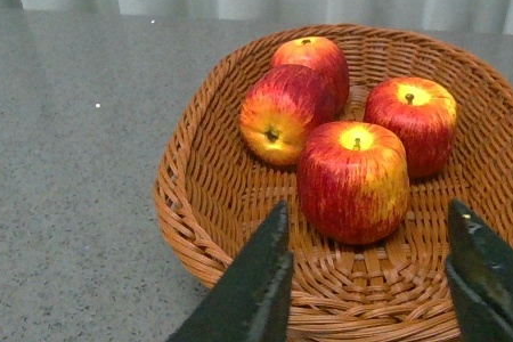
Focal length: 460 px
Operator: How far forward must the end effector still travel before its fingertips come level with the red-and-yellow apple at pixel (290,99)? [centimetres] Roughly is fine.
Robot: Approx. 19cm.
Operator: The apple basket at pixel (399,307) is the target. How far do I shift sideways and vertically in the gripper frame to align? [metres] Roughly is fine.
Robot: The gripper should go 0.02m right and 0.08m down.
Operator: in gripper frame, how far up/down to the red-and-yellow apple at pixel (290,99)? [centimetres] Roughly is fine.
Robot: Go 8cm down.
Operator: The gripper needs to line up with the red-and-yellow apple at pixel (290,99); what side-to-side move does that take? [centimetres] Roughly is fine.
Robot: I'd say 3cm left.
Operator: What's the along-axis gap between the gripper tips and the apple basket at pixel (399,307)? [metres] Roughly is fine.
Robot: 0.04m forward.
